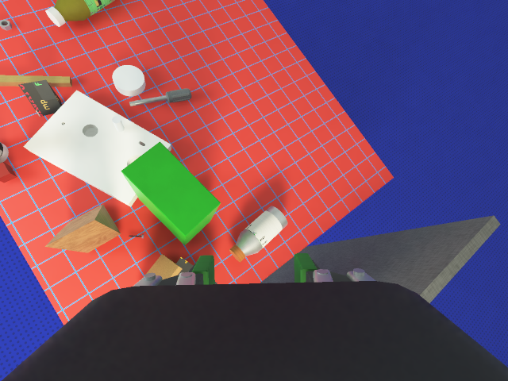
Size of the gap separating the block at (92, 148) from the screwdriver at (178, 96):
3.1 cm
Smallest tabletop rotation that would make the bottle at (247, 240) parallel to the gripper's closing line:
41 degrees
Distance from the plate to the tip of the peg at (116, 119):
3.2 cm
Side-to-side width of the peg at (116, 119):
1.4 cm
